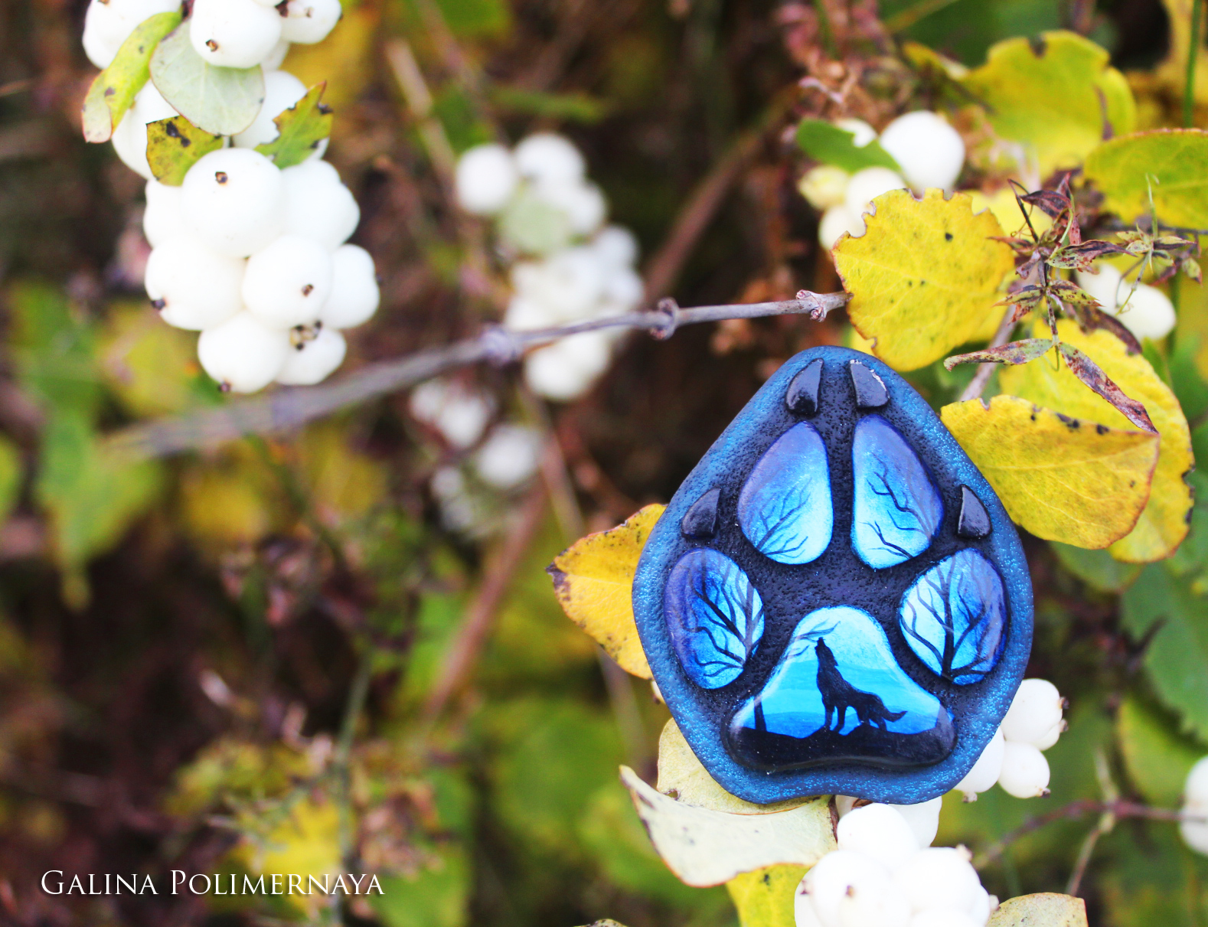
A gripper closing on the blue paw print pendant needs an opening of about 1.8 inches.
The true width of the cluster of white berry at column 553, row 254 is 0.9 inches.
The vector from the blue paw print pendant at column 836, row 594 to the yellow leaf at column 1101, row 411 has a length of 1.5 inches.
